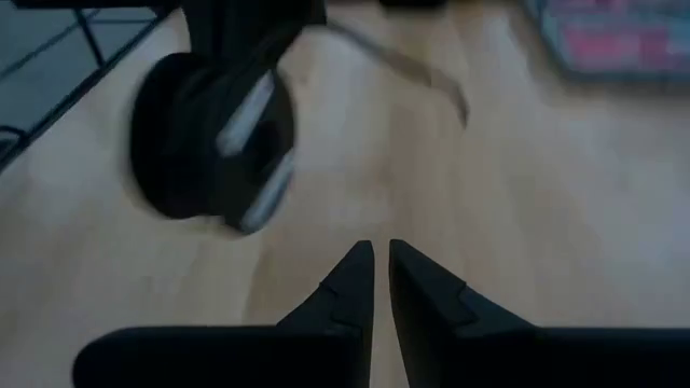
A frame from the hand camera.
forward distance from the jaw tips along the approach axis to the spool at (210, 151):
1.7 centimetres
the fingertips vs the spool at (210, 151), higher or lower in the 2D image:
lower
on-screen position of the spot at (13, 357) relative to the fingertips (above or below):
below
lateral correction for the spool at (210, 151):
left
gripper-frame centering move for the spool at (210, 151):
left 5.6 centimetres; up 2.9 centimetres
